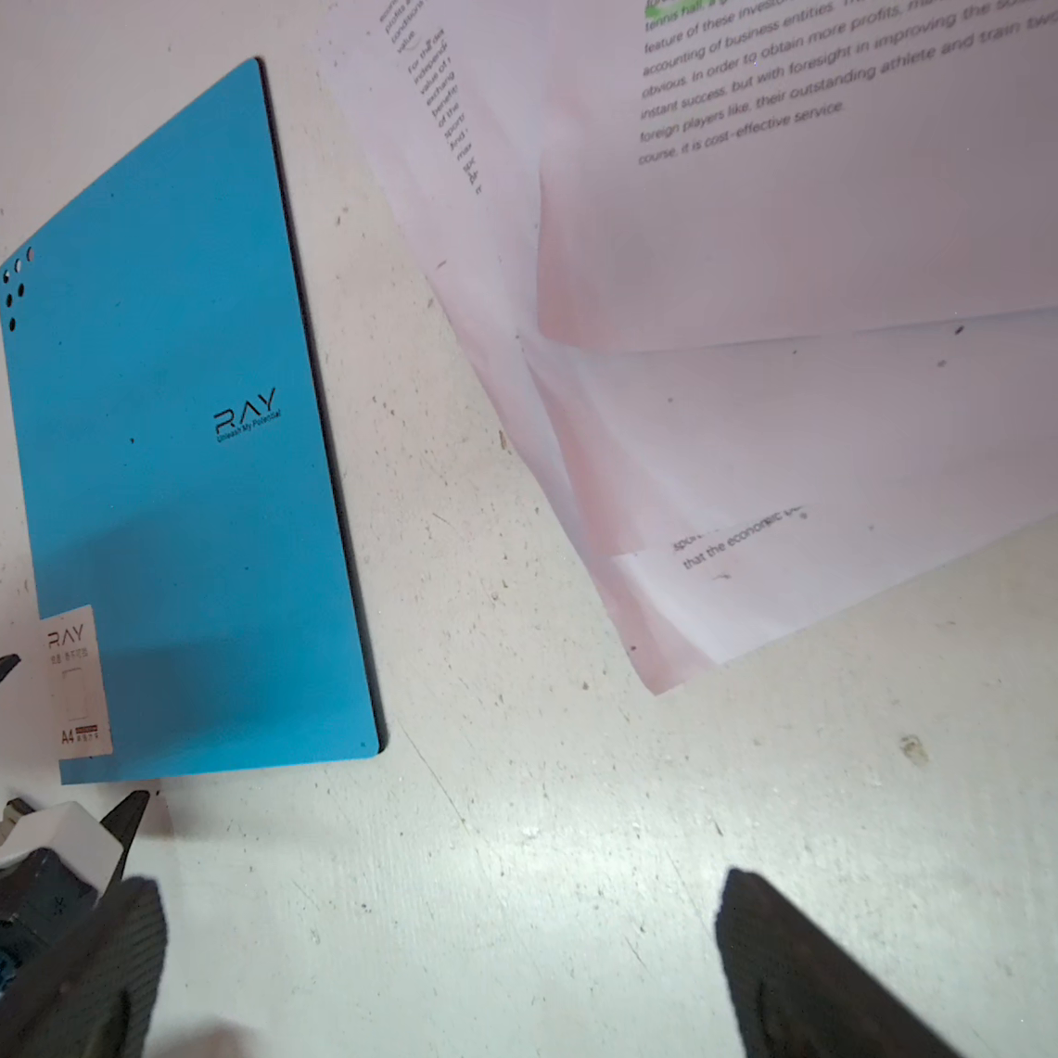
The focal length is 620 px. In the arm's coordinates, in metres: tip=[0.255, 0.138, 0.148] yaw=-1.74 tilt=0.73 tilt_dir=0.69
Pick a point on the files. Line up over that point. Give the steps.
Files: pixel (877, 288)
Going straight down, the gripper lands at: (657, 708)
Gap right in the image ~ 0.059 m
Gap up in the image ~ 0.118 m
Image right, in the arm's axes = (cos(yaw), sin(yaw)) = (cos(-1.74), sin(-1.74)) = (-0.168, -0.986)
Image up, in the arm's axes = (-sin(yaw), cos(yaw)) = (0.986, -0.168)
Move = gap right * image right + gap up * image up = 0.059 * (-0.168, -0.986) + 0.118 * (0.986, -0.168) = (0.106, -0.078) m
New position = tip + move = (0.255, 0.138) + (0.106, -0.078) = (0.361, 0.060) m
Distance to move = sqrt(0.106**2 + (-0.078)**2) = 0.132 m
Already lined up (within 0.02 m)? 0.132 >= 0.02, so no
